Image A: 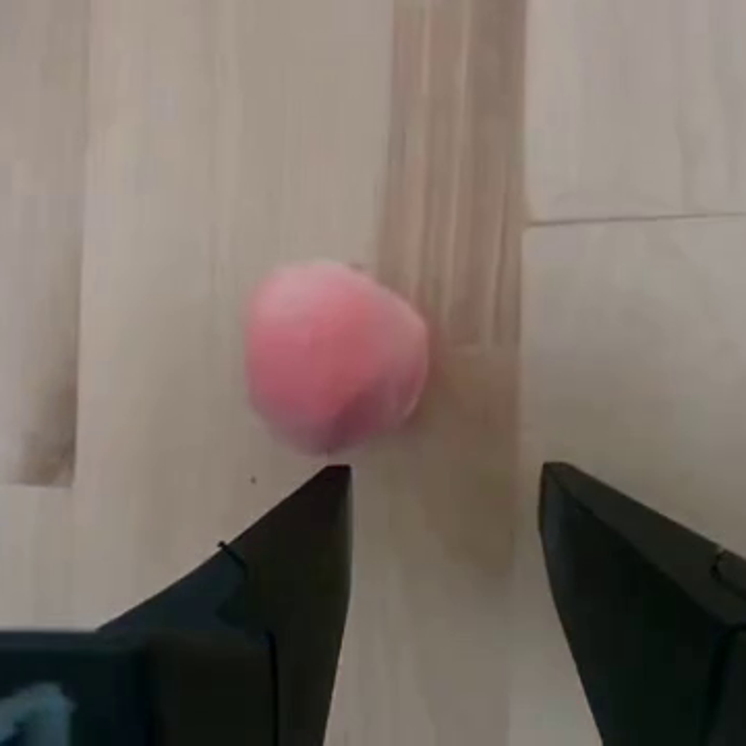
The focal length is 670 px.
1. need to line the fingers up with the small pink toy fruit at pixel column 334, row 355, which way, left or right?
Left, I think.
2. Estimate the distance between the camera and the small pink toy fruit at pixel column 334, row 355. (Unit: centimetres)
11.2 cm from the camera.
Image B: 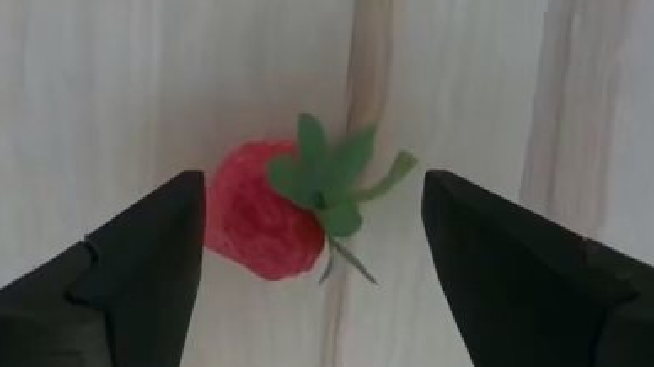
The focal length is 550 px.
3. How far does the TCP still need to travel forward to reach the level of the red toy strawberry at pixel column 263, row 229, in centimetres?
Around 1.3 cm forward.
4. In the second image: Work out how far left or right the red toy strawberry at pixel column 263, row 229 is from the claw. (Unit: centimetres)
Around 1.1 cm to the left.
